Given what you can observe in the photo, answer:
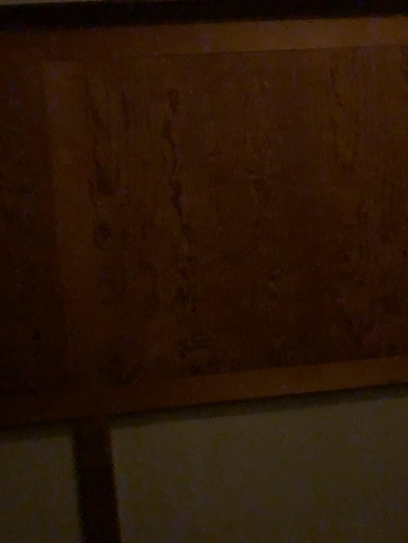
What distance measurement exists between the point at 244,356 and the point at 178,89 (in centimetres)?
95

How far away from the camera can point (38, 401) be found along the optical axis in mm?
1534

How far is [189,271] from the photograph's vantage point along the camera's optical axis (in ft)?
5.18

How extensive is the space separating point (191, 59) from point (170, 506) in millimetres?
1566

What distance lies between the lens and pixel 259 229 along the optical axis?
160 cm

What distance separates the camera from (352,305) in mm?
1648

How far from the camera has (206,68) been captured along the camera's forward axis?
156 cm

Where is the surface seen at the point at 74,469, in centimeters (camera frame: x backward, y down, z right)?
(-157, 70, -44)

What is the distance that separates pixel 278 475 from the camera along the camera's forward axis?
1.66 metres

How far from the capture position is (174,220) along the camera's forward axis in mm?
1564

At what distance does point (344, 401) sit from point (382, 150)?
92 centimetres

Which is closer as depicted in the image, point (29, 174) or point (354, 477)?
point (29, 174)

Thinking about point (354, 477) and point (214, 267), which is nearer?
point (214, 267)

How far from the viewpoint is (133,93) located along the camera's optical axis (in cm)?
154

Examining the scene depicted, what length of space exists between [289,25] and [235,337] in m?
1.10

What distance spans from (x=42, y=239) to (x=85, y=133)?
0.38 metres

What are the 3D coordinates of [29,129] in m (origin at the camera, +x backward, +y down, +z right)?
(-1.50, -0.45, -0.57)

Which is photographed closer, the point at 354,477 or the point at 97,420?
the point at 97,420

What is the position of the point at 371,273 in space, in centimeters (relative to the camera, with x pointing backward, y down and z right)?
(-165, 3, 61)

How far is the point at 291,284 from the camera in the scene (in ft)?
5.31

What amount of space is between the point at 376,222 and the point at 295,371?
610 millimetres
